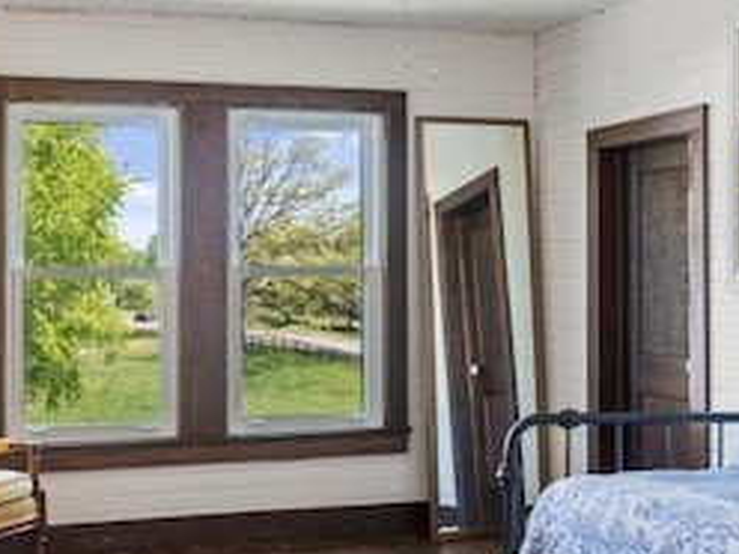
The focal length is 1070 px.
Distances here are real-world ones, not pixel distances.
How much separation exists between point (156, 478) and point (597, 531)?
2.46 m

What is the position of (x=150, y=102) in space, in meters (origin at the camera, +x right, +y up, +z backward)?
(-1.06, 0.84, -5.05)

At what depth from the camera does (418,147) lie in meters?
5.55

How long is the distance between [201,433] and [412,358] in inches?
45.5

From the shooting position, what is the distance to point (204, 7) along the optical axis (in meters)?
4.98

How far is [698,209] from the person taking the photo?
15.5ft

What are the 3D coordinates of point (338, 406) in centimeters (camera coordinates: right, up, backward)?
(-17, -67, -551)

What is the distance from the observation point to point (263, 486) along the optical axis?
5239 mm

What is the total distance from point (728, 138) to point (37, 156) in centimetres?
301

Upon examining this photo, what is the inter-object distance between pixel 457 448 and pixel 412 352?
0.54 meters

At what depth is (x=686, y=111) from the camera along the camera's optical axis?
4.77 meters

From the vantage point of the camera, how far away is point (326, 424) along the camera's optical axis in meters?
5.44

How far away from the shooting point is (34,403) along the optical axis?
4913mm

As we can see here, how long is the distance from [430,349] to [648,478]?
87.1 inches

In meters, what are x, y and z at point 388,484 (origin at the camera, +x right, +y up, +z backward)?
(0.08, -1.05, -5.49)

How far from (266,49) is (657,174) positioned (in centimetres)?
192

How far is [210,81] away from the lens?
16.9 feet

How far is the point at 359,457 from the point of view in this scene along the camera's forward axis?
5436 mm
